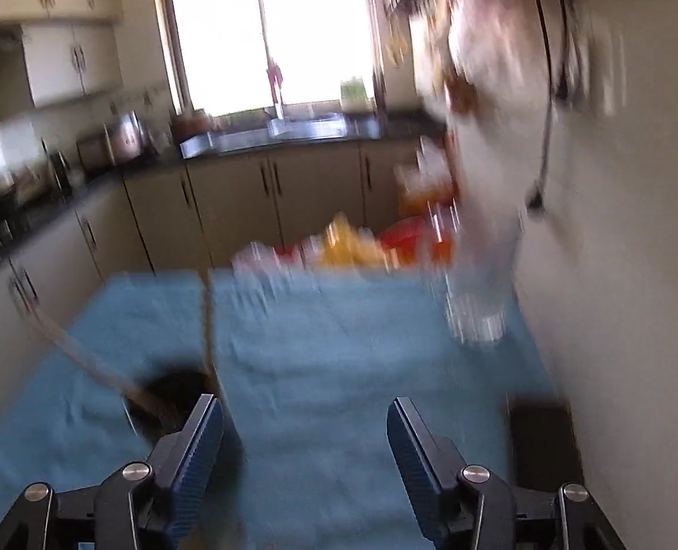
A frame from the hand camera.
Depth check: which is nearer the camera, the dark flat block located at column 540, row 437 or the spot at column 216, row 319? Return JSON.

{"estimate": "dark flat block located at column 540, row 437"}

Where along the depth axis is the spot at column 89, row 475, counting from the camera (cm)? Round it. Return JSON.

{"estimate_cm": 26}

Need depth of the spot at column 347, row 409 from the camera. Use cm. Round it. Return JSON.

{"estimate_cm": 34}

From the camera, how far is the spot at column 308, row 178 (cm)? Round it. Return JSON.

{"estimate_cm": 141}

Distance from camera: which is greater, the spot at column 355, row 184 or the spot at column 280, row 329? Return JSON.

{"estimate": "spot at column 355, row 184"}

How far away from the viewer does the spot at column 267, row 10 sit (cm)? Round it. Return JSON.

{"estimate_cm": 155}

